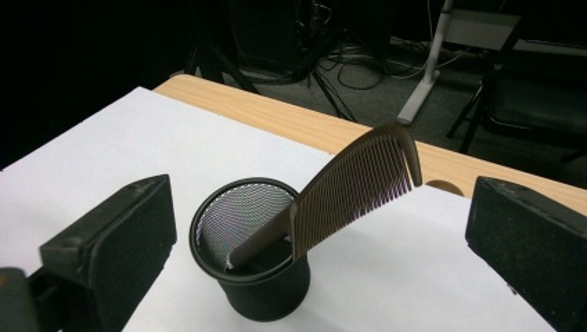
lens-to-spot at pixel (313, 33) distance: 171.9 centimetres
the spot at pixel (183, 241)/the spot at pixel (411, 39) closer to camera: the spot at pixel (183, 241)
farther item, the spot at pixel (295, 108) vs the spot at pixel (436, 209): the spot at pixel (295, 108)
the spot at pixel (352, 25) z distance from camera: 176.5 centimetres
